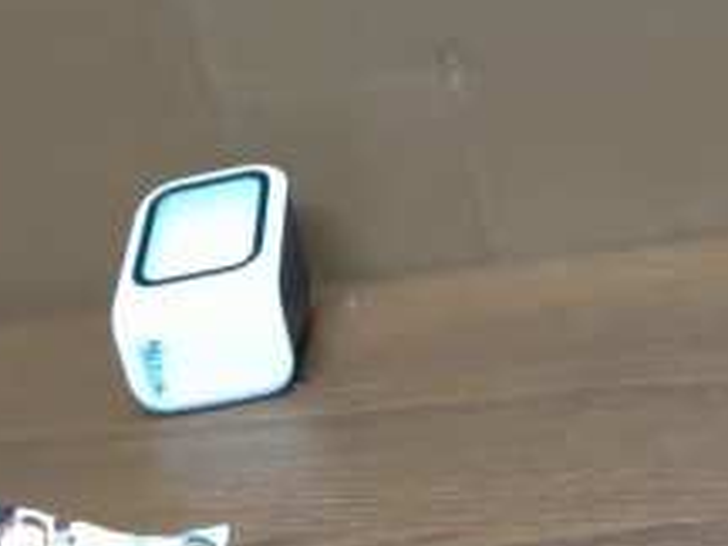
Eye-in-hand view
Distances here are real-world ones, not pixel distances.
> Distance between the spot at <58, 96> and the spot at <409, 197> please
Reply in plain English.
About 22.9 centimetres apart.
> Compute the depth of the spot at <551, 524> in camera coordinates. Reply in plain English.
40.9 centimetres or so.
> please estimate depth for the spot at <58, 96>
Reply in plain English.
The spot at <58, 96> sits about 69.2 centimetres away.
